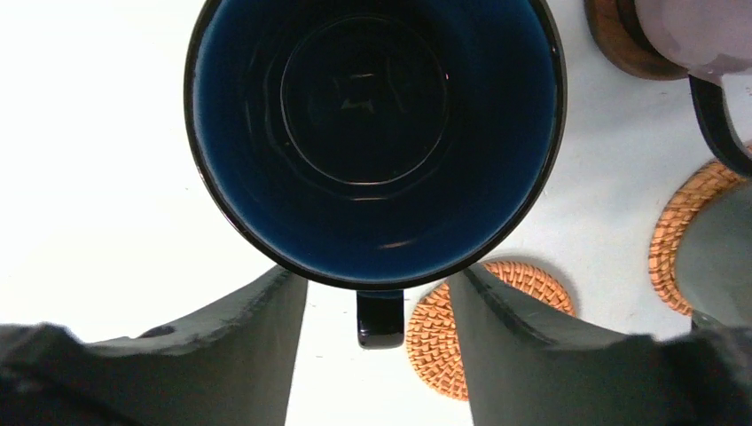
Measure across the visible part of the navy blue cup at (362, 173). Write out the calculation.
Actual span ≈ 8.4 cm
Edge pixels: (200, 173), (549, 173)
Apparent span = 549 − 200 = 349 px
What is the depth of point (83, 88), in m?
0.167
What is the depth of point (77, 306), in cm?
20.6
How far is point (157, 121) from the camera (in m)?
0.174
